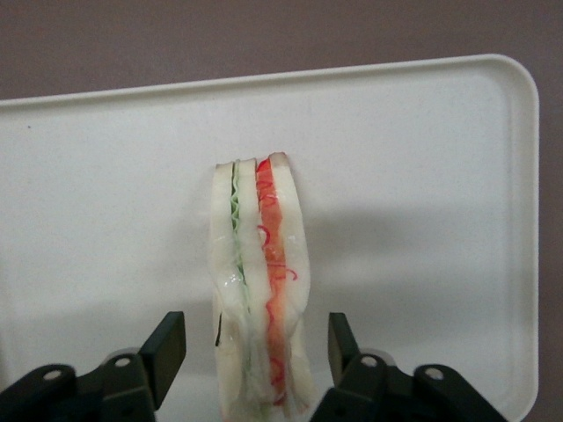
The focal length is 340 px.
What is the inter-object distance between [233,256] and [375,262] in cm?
11.4

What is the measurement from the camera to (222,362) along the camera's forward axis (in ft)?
0.54

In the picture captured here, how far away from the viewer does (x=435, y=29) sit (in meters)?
0.22

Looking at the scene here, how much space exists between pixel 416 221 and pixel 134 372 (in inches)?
7.66

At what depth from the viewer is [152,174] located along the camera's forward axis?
0.727 feet

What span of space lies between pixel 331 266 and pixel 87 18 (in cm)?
22.2

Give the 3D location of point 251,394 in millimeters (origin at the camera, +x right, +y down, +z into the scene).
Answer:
(-15, 84, 159)

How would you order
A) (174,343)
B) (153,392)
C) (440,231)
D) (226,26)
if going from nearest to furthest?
1. (153,392)
2. (174,343)
3. (226,26)
4. (440,231)

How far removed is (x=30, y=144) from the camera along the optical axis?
0.21 m

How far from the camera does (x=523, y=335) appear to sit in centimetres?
25.0

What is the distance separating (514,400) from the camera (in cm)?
25.8

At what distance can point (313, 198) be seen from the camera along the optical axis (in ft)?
0.75

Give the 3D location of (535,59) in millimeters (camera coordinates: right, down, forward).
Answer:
(167, -104, 226)

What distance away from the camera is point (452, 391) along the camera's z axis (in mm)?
95

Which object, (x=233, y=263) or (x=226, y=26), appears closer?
(x=233, y=263)

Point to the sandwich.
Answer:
[259,290]

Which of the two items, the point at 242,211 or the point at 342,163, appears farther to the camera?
the point at 342,163

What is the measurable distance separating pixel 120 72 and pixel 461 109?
22.4 centimetres

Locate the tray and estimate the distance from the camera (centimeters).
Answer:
(422, 176), 23.1 centimeters
